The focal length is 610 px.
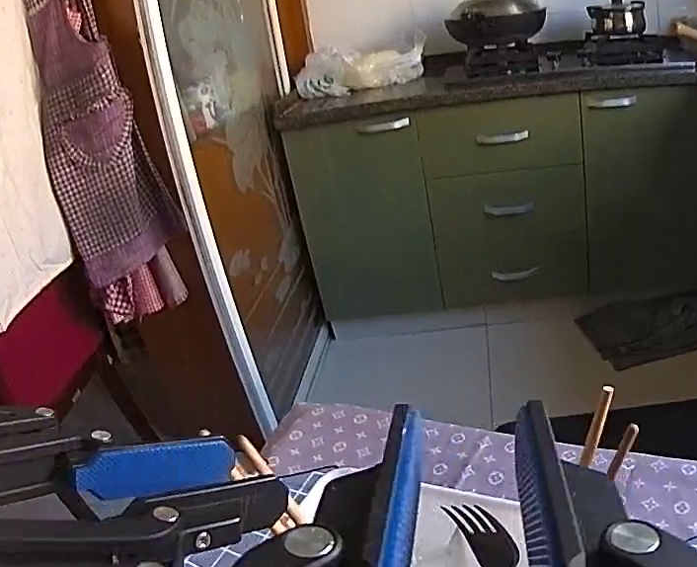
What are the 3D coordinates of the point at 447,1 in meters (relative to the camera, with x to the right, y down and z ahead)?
(0.325, -1.012, 1.998)

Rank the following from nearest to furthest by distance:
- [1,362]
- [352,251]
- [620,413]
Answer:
1. [1,362]
2. [620,413]
3. [352,251]

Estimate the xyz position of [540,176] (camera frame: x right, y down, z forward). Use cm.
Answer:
(55.7, -31.7, 170.3)

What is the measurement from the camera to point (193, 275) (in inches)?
55.70

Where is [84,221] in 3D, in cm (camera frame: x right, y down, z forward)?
(-60.0, -13.4, 127.6)

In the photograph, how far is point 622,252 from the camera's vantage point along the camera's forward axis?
177.5 centimetres

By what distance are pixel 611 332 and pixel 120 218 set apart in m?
1.457

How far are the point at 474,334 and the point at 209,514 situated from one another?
1872 millimetres

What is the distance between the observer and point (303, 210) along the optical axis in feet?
6.230

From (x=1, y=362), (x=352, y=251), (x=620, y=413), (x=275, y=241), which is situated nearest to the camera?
(x=1, y=362)

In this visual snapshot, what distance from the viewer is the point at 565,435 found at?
4.839 ft

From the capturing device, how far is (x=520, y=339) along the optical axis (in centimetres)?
189.3

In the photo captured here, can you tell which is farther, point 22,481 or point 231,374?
point 231,374

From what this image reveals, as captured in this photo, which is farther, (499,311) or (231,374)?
(499,311)

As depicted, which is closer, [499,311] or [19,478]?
[19,478]

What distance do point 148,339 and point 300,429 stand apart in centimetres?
107.6

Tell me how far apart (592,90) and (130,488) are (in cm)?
167.5

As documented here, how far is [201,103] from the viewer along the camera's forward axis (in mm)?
1385

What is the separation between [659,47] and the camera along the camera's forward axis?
5.389ft

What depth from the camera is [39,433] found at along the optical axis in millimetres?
177

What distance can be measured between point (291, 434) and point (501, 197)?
1.327m

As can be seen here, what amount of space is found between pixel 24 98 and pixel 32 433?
4.066ft

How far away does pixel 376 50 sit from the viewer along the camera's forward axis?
6.961 ft
